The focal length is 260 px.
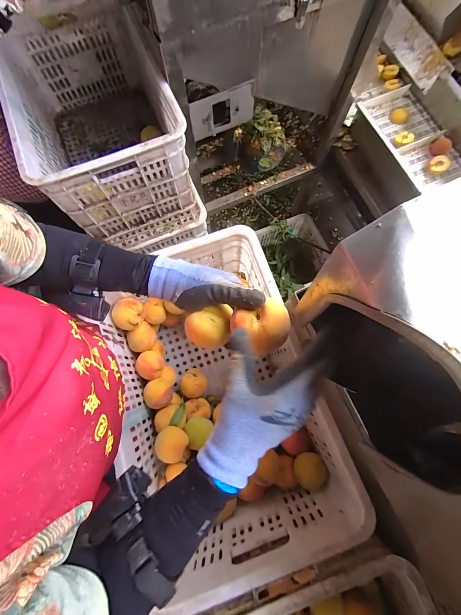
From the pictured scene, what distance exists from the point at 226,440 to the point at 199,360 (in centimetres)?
45.8

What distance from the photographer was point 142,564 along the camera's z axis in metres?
0.252

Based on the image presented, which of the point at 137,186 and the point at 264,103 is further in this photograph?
the point at 264,103

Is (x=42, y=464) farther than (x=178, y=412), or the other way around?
(x=178, y=412)

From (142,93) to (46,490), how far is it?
1.147 m

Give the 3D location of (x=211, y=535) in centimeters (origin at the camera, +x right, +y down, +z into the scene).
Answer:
(-3.7, 42.5, 49.1)

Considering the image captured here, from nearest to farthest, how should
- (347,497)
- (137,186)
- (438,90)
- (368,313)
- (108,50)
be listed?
1. (368,313)
2. (347,497)
3. (137,186)
4. (108,50)
5. (438,90)

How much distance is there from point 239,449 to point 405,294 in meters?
0.194

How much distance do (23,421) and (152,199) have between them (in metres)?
0.650

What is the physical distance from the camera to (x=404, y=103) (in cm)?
119.6

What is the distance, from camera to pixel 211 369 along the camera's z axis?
700 millimetres

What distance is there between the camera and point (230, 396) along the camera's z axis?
260 millimetres

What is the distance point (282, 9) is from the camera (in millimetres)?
548

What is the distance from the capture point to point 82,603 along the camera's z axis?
8.69 inches

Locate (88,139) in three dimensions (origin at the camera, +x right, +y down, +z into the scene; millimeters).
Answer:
(-478, -561, 847)

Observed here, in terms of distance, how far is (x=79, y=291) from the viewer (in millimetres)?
357

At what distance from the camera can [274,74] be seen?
2.376 feet

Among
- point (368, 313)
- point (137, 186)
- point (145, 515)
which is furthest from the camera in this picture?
point (137, 186)

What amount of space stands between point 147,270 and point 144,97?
912 mm

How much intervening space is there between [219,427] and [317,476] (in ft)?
1.240

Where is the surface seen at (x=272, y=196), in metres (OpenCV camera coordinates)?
(0.266, -0.704, 1.647)

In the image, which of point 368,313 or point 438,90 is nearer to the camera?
point 368,313

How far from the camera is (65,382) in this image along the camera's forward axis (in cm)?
23.1
